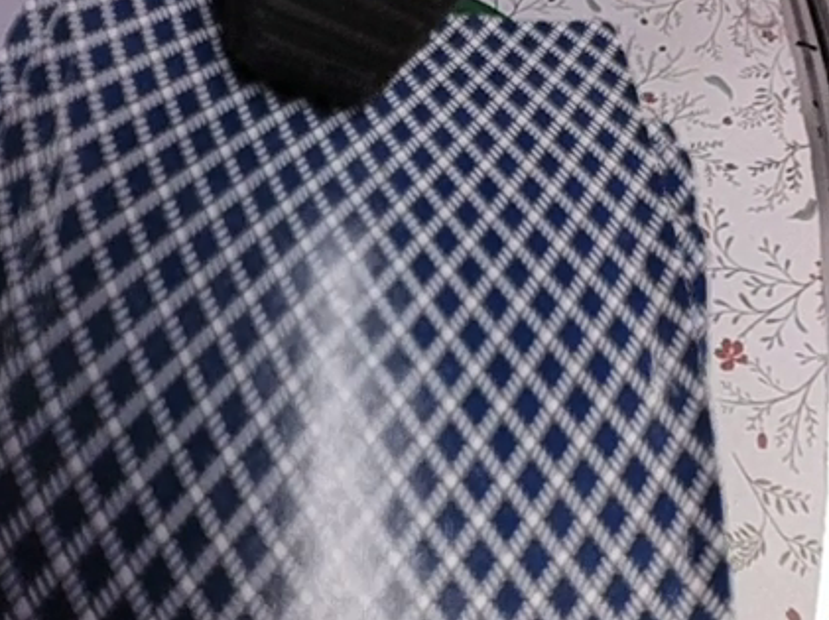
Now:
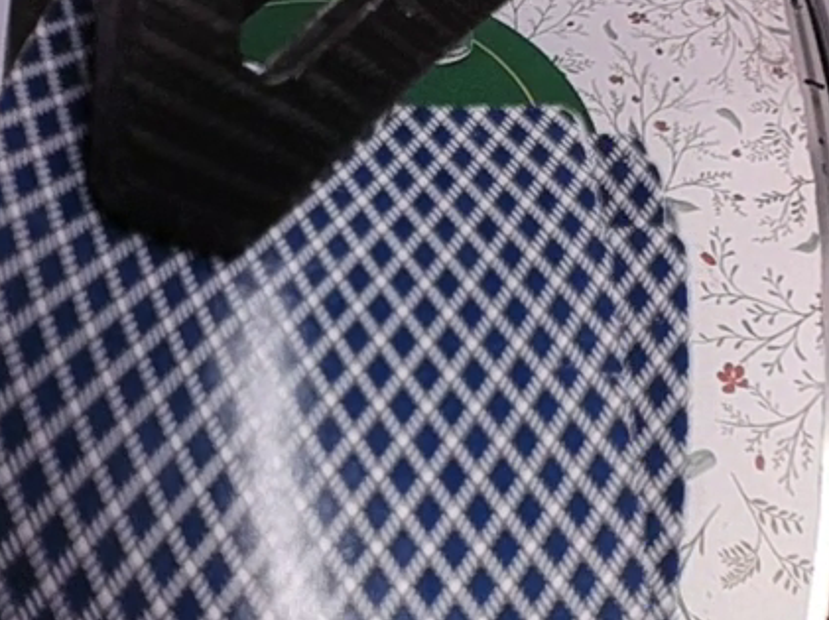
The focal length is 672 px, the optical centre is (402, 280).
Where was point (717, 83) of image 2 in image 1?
[705, 50]
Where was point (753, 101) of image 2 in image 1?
[742, 67]
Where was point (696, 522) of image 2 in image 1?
hidden
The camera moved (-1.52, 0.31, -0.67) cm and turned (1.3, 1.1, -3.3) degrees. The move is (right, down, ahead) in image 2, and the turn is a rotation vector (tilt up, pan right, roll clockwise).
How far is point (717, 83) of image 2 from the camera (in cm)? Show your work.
Match in image 1: (705, 50)
Lens distortion: too large to triangulate
Estimated depth ≈ 46.6 cm
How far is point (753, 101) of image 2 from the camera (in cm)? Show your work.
Match in image 1: (742, 67)
Lens distortion: too large to triangulate
Estimated depth ≈ 45.5 cm
